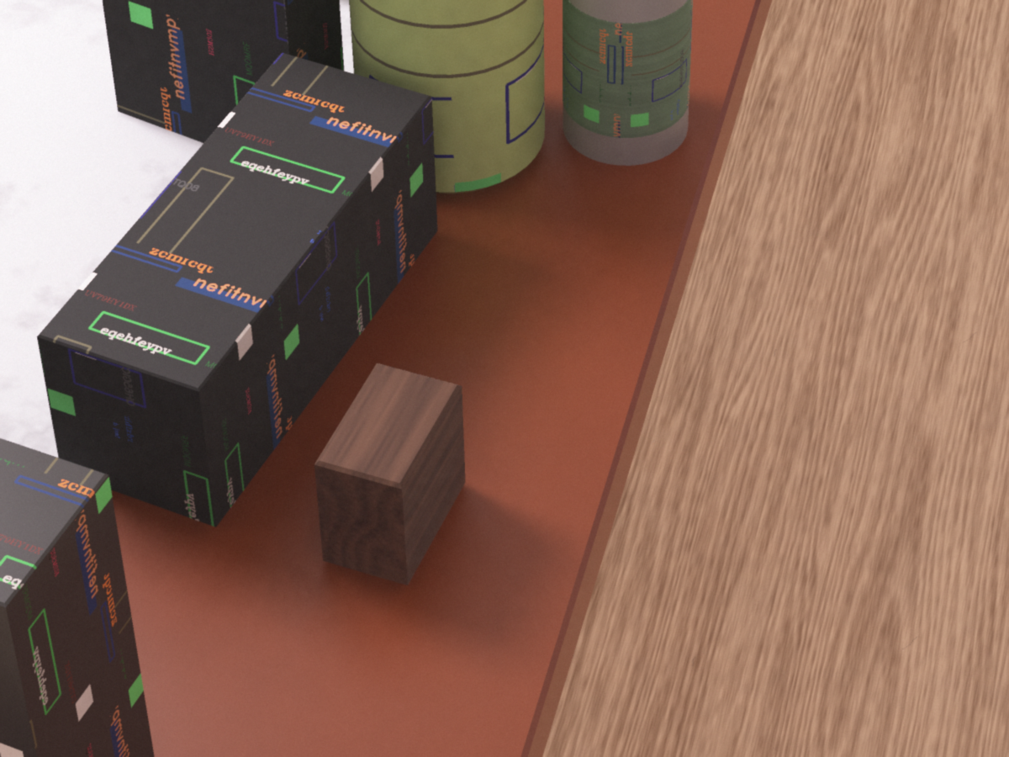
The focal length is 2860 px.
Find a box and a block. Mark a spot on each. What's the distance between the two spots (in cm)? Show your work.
Box: at (242, 287), depth ≈ 104.3 cm
Block: at (391, 473), depth ≈ 100.1 cm
Difference across the image ≈ 8.7 cm
Depth difference = 104.3 − 100.1 = 4.2 cm
Distance = √(difference across the image² + depth difference²) = √(8.7² + 4.2²) = 9.7 cm
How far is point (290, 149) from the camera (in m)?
1.099
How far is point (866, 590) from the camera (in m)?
2.102
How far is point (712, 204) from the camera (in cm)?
241.5
